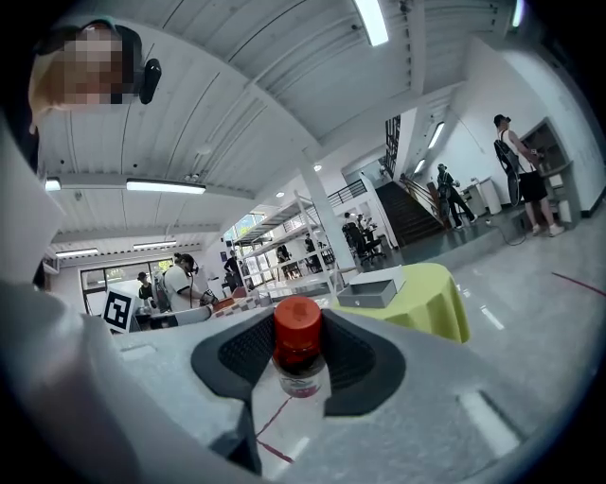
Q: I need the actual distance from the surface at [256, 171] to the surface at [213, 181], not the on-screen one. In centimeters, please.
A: ~84.1 cm
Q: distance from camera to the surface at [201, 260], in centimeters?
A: Somewhere near 484.7 cm.
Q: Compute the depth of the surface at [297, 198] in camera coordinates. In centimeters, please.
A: It's about 206.7 cm away.
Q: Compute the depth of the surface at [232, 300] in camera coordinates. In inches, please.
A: 58.7 in from the camera.
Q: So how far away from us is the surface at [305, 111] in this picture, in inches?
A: That's 63.4 in.
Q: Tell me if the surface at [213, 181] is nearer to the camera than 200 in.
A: Yep
